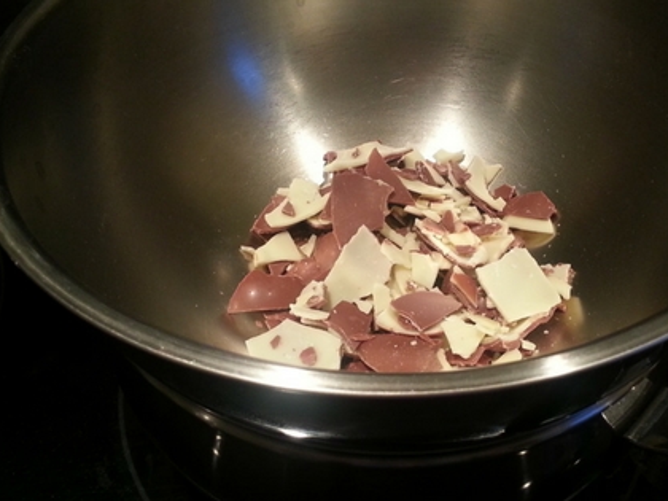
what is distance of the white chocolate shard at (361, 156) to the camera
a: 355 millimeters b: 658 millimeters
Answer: a
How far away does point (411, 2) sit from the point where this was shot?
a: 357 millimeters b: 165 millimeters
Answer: a
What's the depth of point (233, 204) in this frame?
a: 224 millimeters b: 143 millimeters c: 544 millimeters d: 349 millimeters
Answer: d
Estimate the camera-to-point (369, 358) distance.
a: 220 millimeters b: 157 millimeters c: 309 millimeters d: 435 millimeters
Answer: c
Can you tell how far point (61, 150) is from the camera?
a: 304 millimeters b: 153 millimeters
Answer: a
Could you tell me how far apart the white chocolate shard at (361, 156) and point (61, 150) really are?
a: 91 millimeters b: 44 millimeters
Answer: a
